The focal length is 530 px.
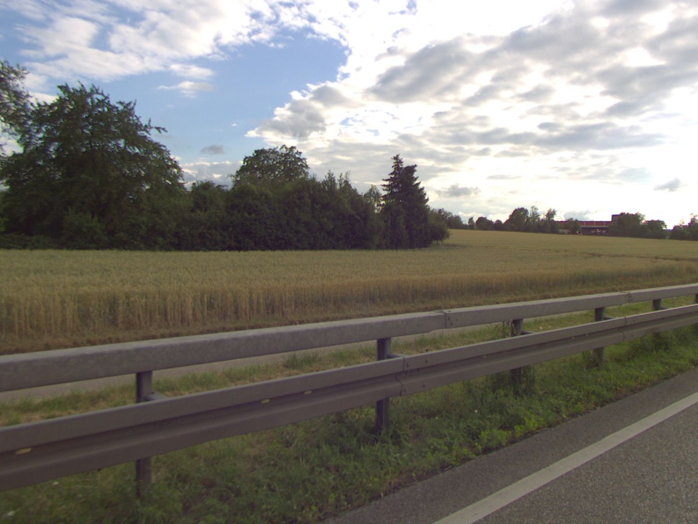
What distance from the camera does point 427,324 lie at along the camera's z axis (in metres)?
15.6

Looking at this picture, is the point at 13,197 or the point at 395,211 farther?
the point at 395,211

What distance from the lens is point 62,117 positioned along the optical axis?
3399 cm

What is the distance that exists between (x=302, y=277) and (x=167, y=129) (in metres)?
24.5

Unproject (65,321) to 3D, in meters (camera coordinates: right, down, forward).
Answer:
(-6.22, 1.25, 11.78)

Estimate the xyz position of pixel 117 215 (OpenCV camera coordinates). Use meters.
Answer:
(-15.94, -3.10, 36.69)

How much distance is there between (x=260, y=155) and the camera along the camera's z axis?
6242cm

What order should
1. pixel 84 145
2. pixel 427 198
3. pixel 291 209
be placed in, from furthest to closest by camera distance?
pixel 427 198 → pixel 291 209 → pixel 84 145

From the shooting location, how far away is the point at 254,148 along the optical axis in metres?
62.1

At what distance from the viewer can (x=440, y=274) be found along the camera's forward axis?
20.1 meters

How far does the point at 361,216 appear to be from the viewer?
46.0 meters

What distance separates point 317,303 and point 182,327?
460 centimetres

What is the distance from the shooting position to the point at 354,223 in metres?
46.2

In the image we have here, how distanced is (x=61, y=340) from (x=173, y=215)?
28.3 meters

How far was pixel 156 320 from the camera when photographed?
12833 millimetres

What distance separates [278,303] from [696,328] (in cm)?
1001

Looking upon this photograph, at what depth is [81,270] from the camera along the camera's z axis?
1782 cm

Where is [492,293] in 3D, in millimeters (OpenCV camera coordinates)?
(5678, 1187, 21125)

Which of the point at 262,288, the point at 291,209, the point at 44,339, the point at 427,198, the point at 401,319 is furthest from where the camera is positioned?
the point at 427,198

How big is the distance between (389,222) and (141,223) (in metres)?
23.3

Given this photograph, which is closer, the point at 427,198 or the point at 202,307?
the point at 202,307

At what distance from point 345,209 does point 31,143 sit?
902 inches
